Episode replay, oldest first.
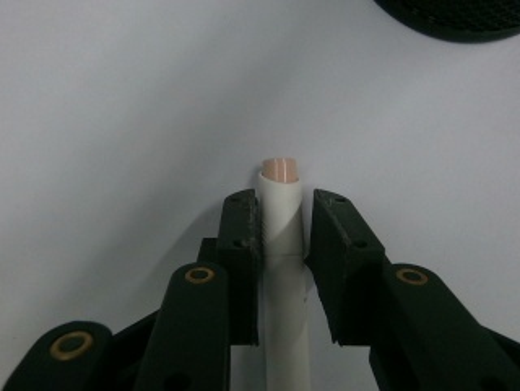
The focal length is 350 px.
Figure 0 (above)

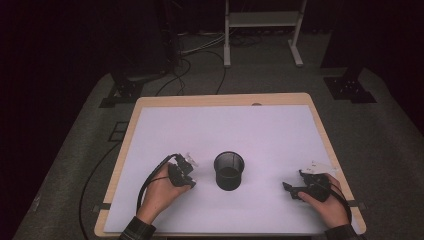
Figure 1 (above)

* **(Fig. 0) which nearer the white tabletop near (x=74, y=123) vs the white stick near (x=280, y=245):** The white stick
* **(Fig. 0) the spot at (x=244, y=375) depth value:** 9.5 centimeters
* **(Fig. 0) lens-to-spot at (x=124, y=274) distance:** 11.4 centimeters
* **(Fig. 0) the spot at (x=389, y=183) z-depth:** 11.8 centimeters
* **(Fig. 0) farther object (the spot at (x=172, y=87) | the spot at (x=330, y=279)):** The spot at (x=172, y=87)
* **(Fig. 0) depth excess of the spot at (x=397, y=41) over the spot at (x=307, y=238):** 2.0 centimeters
